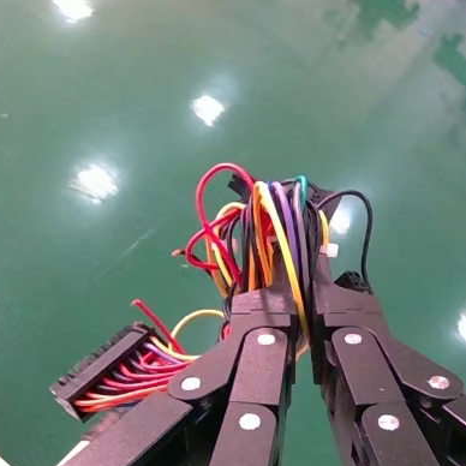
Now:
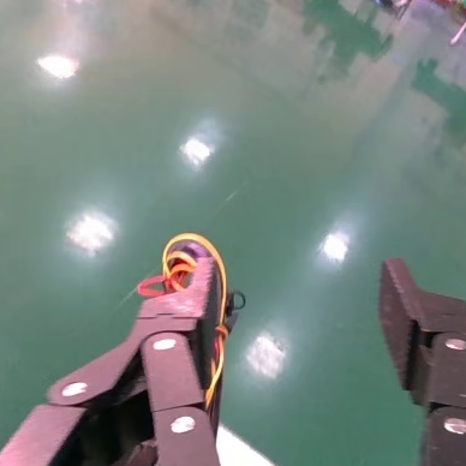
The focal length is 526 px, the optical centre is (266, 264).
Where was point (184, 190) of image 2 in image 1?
[193, 145]
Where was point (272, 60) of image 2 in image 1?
[293, 20]
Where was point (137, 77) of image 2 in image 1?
[154, 25]
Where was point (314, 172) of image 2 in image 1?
[326, 139]
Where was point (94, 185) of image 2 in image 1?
[103, 132]
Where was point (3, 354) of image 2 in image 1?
[1, 295]
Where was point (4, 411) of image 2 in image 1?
out of view
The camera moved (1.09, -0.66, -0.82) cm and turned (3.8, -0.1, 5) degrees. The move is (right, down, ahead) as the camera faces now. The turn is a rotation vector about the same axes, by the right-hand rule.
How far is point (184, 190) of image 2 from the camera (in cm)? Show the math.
Same point in image 1: (193, 145)
Lens distortion: small
Corrected for the turn = (193, 145) rotated by (-3.8, 0.1, -5) degrees = (186, 188)
Disparity in x = 186 − 184 = 2 px, too small to triangulate
Depth ≈ 183.5 cm
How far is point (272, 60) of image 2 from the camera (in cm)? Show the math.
Same point in image 1: (293, 20)
Lens distortion: small
Corrected for the turn = (293, 20) rotated by (-3.8, 0.1, -5) degrees = (274, 60)
Disparity in x = 274 − 272 = 2 px, too small to triangulate
Depth ≈ 268.1 cm
